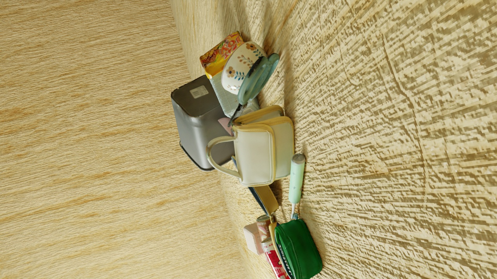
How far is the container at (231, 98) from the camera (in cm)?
90.5
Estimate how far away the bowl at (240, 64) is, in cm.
72.4
